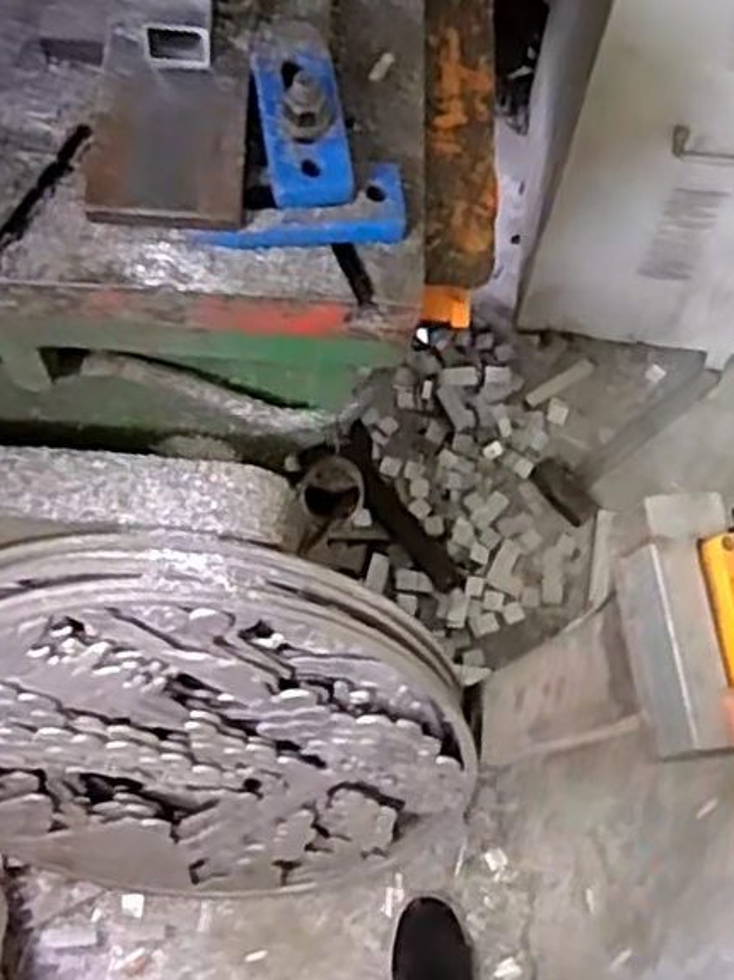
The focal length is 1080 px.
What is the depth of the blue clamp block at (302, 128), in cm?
69.5
